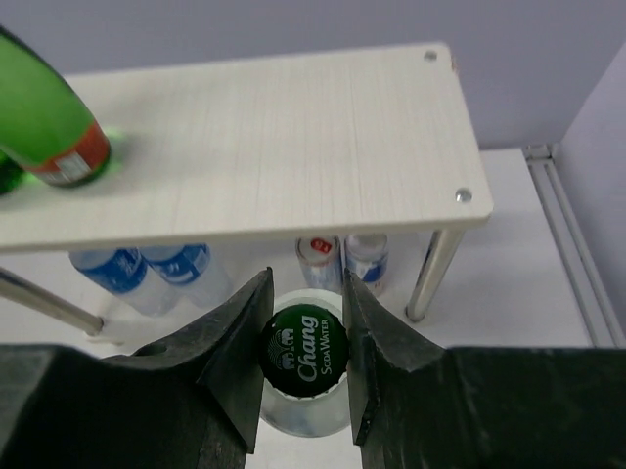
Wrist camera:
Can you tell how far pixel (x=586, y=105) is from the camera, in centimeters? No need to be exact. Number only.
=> 65
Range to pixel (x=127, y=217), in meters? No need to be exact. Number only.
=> 0.30
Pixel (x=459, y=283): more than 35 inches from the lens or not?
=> no
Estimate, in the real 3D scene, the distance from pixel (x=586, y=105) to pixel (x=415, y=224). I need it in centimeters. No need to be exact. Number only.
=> 57
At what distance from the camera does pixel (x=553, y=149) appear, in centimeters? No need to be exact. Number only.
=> 74
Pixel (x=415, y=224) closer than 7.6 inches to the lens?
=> no
